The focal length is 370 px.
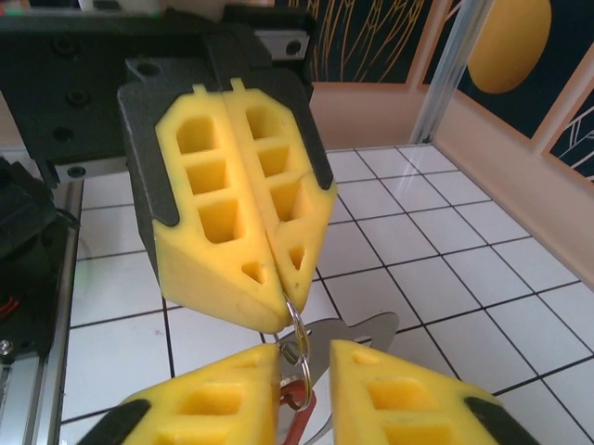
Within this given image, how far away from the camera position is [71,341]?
38.2cm

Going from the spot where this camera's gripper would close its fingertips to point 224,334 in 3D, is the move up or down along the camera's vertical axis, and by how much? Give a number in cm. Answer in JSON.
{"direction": "down", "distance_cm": 8.8}

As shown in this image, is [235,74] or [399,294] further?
[399,294]

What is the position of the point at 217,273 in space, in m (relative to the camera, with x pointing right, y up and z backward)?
(-0.019, -0.011, -0.088)

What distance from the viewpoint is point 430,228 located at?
0.605m

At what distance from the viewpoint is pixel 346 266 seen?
1.696ft

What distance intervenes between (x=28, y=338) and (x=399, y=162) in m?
0.663

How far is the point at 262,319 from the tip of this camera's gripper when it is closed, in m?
0.015

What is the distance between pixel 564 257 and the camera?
0.619m

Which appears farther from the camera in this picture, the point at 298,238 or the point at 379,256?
the point at 379,256

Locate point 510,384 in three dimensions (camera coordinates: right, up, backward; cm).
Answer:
(24.6, -18.1, -41.6)

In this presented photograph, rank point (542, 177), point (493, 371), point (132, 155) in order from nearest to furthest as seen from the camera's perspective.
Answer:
point (132, 155)
point (493, 371)
point (542, 177)

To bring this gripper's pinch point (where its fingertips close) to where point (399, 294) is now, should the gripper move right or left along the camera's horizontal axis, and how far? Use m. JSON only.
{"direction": "right", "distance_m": 0.136}

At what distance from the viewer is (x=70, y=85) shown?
0.334ft

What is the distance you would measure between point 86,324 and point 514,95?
775 millimetres

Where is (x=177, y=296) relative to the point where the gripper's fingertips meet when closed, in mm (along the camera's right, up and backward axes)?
(-35, 15, -8)

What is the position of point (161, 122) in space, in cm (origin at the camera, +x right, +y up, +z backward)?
(-3.5, 2.6, -9.3)

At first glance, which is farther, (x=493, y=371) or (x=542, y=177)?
(x=542, y=177)

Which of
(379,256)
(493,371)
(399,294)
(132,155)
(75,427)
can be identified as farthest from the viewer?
(379,256)

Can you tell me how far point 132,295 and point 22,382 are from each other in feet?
0.421

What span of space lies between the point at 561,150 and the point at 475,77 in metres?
0.241

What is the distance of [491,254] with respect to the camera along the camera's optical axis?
57.9 centimetres

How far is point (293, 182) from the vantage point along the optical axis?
0.338 feet

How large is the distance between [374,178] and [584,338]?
0.396 m

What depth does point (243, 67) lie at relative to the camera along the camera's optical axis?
4.29 inches

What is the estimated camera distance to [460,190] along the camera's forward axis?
27.74 inches

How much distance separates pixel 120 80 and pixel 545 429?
492 millimetres
